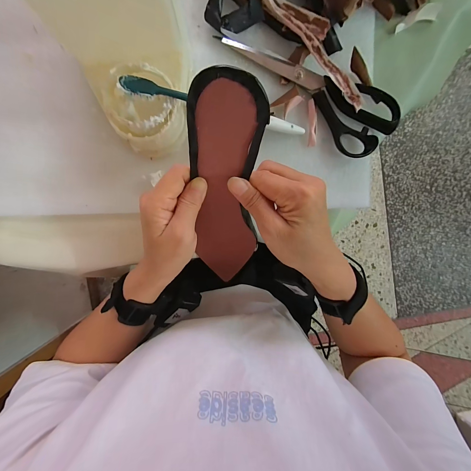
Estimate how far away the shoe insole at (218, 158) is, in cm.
23.7
